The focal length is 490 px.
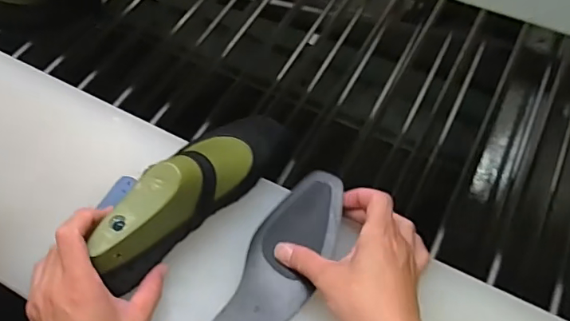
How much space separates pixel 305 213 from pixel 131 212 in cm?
18.3

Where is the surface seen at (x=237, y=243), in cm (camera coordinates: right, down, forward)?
(-5.0, 8.5, 49.2)

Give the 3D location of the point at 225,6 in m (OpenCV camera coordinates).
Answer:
(-0.147, -0.351, 1.161)

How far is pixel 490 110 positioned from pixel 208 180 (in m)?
0.797

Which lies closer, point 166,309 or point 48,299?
point 48,299

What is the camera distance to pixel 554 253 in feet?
2.867

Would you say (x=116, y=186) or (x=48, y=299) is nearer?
(x=48, y=299)

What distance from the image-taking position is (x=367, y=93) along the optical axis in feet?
3.632

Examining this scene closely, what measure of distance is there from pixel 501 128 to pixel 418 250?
2.119ft

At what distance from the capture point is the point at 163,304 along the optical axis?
0.443m

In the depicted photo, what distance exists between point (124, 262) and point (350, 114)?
0.772 m

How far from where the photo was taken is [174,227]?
0.438 metres

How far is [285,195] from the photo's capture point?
20.47 inches

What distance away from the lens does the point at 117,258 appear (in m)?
0.396

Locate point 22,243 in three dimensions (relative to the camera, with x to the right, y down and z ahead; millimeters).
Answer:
(-307, 97, 521)

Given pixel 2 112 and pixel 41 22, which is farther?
pixel 41 22

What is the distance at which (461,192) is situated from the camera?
0.980 metres

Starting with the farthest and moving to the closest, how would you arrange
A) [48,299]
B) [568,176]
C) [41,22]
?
[568,176] > [41,22] > [48,299]

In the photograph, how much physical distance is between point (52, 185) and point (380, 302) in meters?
0.391

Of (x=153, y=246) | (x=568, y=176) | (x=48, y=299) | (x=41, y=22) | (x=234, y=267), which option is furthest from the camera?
(x=568, y=176)

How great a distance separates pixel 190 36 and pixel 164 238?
786 millimetres

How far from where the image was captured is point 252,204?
1.696 ft

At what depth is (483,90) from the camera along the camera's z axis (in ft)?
3.578
